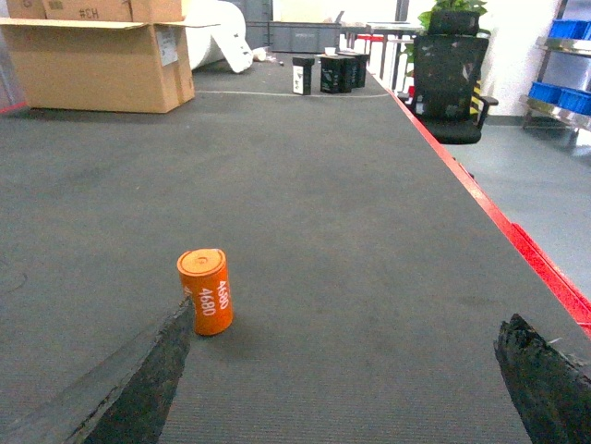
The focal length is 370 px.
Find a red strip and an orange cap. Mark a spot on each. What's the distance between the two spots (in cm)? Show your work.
Red strip: at (545, 272), depth ~ 48.5 cm
Orange cap: at (205, 292), depth ~ 34.2 cm
Difference across the image ~ 40.9 cm
Depth difference = 48.5 - 34.2 = 14.3 cm
Total distance = sqrt(difference across the image**2 + depth difference**2) = sqrt(40.9**2 + 14.3**2) = 43.3 cm
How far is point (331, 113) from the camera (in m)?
1.179
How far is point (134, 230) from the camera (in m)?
0.547
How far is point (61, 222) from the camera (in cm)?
56.6
